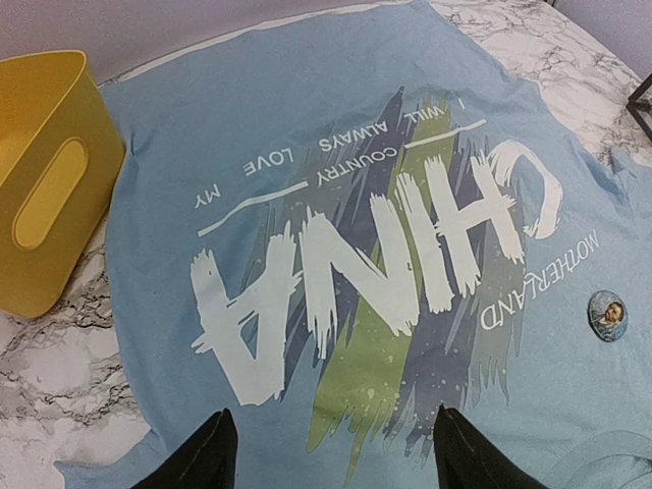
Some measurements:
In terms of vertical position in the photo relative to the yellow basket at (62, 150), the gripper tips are further down.
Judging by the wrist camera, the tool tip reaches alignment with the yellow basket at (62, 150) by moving up.
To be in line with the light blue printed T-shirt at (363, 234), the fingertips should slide 21 millimetres right.
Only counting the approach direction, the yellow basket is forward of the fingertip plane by 124 millimetres.
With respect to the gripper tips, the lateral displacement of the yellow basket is 182 millimetres left.
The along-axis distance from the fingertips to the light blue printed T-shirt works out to 167 millimetres.
